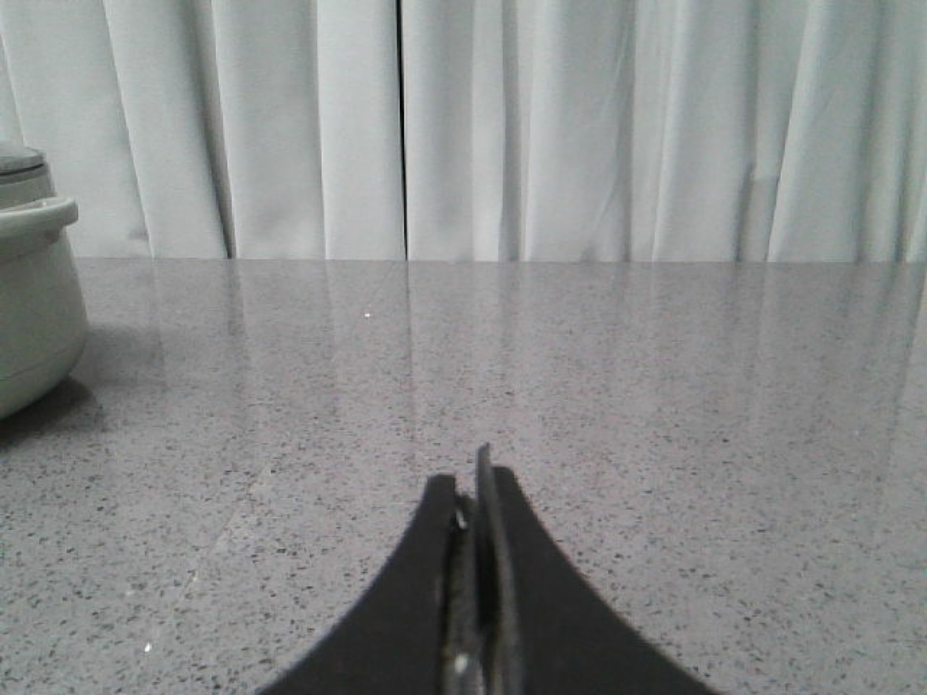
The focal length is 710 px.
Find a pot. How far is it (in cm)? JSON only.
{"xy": [44, 317], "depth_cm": 39.1}
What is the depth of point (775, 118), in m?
0.713
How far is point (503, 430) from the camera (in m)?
0.392
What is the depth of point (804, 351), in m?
0.508
